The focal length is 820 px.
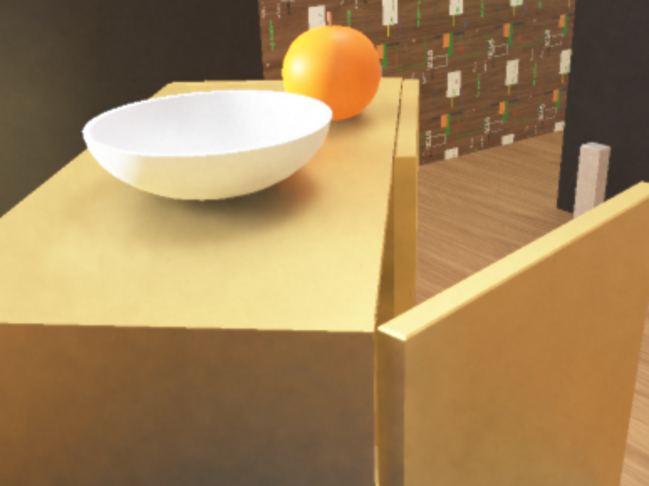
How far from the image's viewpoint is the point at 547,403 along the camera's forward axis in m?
0.41

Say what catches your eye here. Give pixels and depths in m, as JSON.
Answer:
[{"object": "bowl", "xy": [208, 133], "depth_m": 0.529}]

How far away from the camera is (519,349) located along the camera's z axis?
0.38m

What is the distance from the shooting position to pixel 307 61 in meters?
0.57

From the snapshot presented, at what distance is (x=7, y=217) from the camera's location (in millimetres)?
444

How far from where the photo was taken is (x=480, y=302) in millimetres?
341

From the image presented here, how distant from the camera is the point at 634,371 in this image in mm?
492

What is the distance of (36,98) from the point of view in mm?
857
